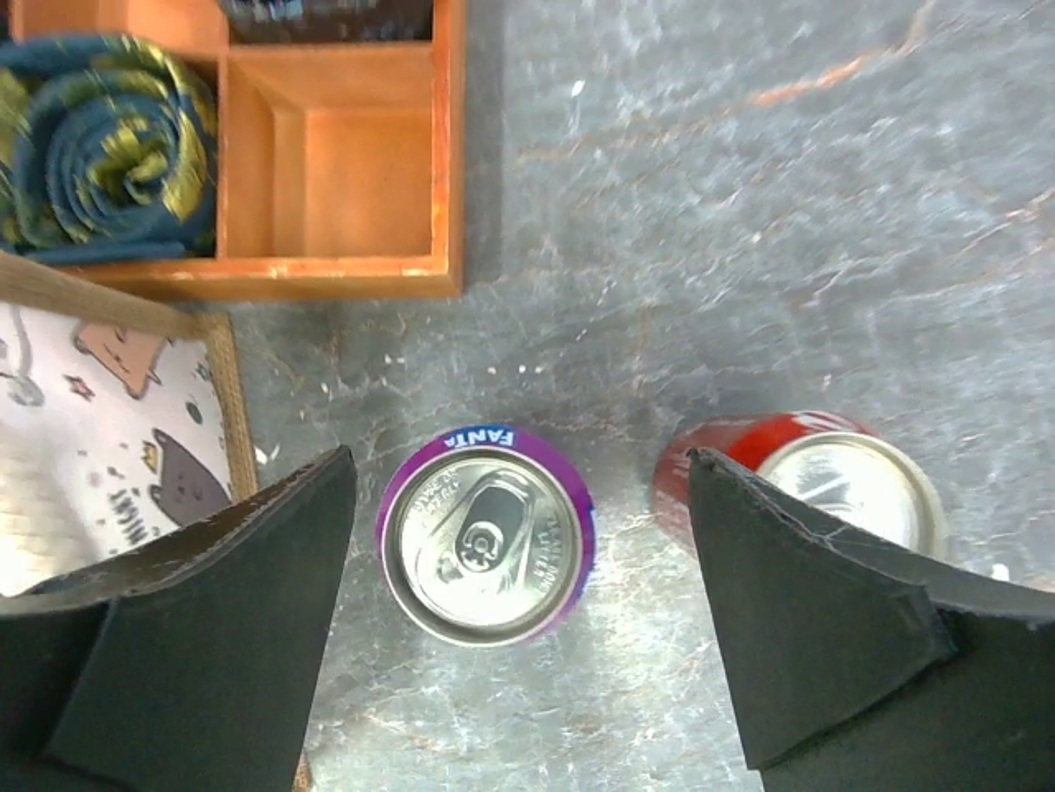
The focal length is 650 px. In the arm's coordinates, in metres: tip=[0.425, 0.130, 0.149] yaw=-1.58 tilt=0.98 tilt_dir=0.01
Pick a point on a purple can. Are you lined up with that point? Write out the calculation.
Purple can: pixel (485, 520)
Spot straight below the gripper: (522, 469)
Offset right in the image ≈ -0.010 m
Offset up in the image ≈ -0.014 m
Image right, in the arm's axes = (cos(yaw), sin(yaw)) = (cos(-1.58), sin(-1.58)) = (-0.009, -1.000)
Image up, in the arm's axes = (-sin(yaw), cos(yaw)) = (1.000, -0.009)
Move = offset right * image right + offset up * image up = -0.010 * (-0.009, -1.000) + (-0.014) * (1.000, -0.009) = (-0.014, 0.010) m
Target = tip + move = (0.425, 0.130) + (-0.014, 0.010) = (0.411, 0.140) m
Length of the move = sqrt((-0.014)^2 + 0.010^2) = 0.017 m
Lined up (within 0.02 m)? 0.017 < 0.02, so yes
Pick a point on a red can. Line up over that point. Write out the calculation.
Red can: pixel (821, 457)
Spot straight below the gripper: (522, 469)
Offset right in the image ≈ 0.081 m
Offset up in the image ≈ 0.003 m
Image right, in the arm's axes = (cos(yaw), sin(yaw)) = (cos(-1.58), sin(-1.58)) = (-0.009, -1.000)
Image up, in the arm's axes = (-sin(yaw), cos(yaw)) = (1.000, -0.009)
Move = offset right * image right + offset up * image up = 0.081 * (-0.009, -1.000) + 0.003 * (1.000, -0.009) = (0.002, -0.081) m
Target = tip + move = (0.425, 0.130) + (0.002, -0.081) = (0.427, 0.049) m
Length of the move = sqrt(0.002^2 + (-0.081)^2) = 0.081 m
Already lined up (within 0.02 m)? 0.081 >= 0.02, so no
